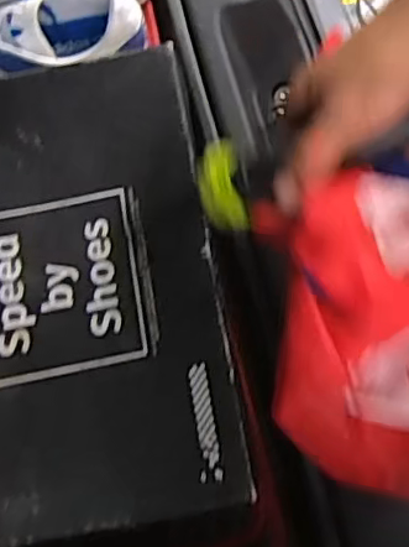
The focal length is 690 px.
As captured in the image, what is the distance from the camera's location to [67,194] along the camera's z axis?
0.525 meters

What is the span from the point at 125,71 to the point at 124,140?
5.5cm

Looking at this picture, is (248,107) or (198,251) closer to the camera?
(198,251)

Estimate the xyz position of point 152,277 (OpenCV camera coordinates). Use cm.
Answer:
(-3.7, 0.2, 51.2)

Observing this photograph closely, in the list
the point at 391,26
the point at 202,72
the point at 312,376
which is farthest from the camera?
the point at 202,72

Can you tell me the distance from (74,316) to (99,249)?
5.0 cm

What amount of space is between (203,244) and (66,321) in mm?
112

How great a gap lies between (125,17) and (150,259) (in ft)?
0.691

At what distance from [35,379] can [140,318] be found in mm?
83

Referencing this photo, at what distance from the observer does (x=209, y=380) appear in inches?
19.50

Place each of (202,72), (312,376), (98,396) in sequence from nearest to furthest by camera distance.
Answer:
1. (312,376)
2. (98,396)
3. (202,72)

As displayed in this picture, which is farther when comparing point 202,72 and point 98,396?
point 202,72

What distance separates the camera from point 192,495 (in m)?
0.484

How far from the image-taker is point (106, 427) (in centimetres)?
50.6

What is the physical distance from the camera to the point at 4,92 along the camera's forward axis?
0.528m

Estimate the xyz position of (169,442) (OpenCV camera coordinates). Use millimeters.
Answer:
(-22, 111, 497)

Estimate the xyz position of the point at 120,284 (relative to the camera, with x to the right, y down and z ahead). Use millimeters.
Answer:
(-60, 6, 517)

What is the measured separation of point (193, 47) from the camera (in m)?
0.628

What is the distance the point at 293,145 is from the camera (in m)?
0.383

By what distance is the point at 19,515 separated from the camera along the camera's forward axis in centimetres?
49.6

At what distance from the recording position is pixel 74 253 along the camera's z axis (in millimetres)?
522

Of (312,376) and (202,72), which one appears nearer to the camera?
(312,376)

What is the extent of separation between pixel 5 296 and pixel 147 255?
0.348 ft
